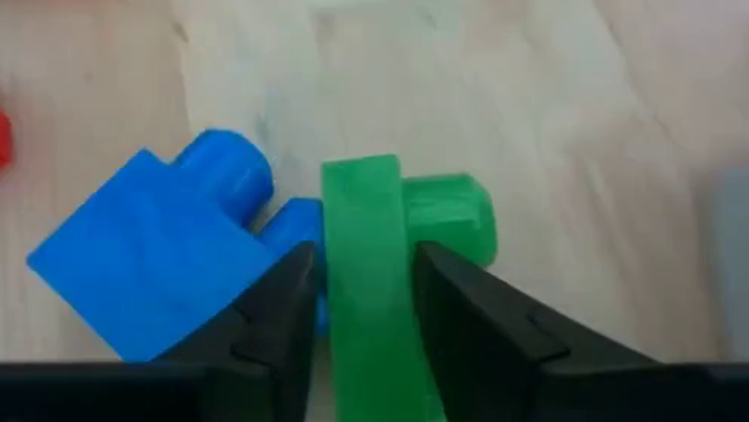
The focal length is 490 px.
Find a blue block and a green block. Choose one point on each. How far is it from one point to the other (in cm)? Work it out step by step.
Blue block: pixel (157, 265), depth: about 11.0 cm
Green block: pixel (369, 273), depth: about 10.3 cm
Gap in the image plane: about 4.7 cm
Depth gap = 11.0 - 10.3 = 0.7 cm
Distance = sqrt(gap in the image plane^2 + depth gap^2) = sqrt(4.7^2 + 0.7^2) = 4.8 cm
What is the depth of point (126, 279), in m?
0.109
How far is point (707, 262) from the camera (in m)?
0.128
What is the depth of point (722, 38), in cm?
14.5
